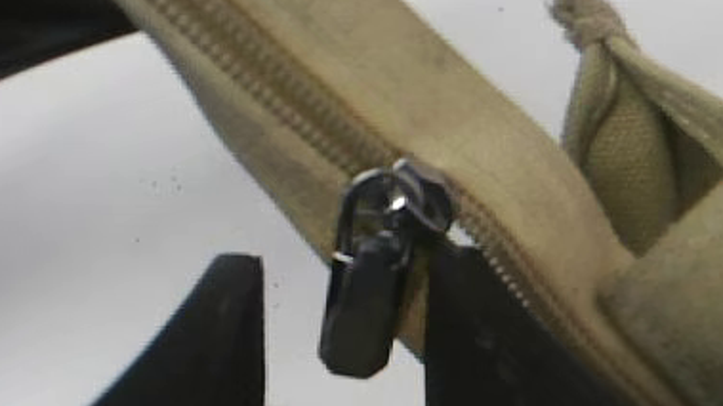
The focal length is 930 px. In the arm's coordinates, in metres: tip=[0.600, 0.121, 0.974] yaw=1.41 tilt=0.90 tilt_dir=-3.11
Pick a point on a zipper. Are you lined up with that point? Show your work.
Zipper: at (222, 52)
Going straight down, the gripper lands at: (348, 327)
Error right in the image ≈ -0.007 m
Error up in the image ≈ 0.024 m
Image right, in the arm's axes = (cos(yaw), sin(yaw)) = (cos(1.41), sin(1.41)) = (0.160, 0.987)
Image up, in the arm's axes = (-sin(yaw), cos(yaw)) = (-0.987, 0.160)
Move = error right * image right + error up * image up = -0.007 * (0.160, 0.987) + 0.024 * (-0.987, 0.160) = (-0.025, -0.003) m
Target = tip + move = (0.600, 0.121) + (-0.025, -0.003) = (0.575, 0.118) m
Length of the move = sqrt((-0.025)^2 + (-0.003)^2) = 0.025 m
Lined up (within 0.02 m)? 0.025 >= 0.02, so no
